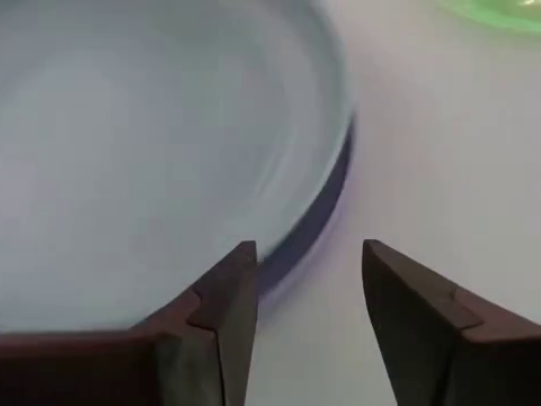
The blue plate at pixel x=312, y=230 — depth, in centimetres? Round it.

17 cm

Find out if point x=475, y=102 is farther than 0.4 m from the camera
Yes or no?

no

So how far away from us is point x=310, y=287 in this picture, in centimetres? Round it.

16 cm

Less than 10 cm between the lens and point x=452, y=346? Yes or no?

yes

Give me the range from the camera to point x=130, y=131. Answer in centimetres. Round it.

20 cm

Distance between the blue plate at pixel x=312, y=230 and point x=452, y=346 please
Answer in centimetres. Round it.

11 cm

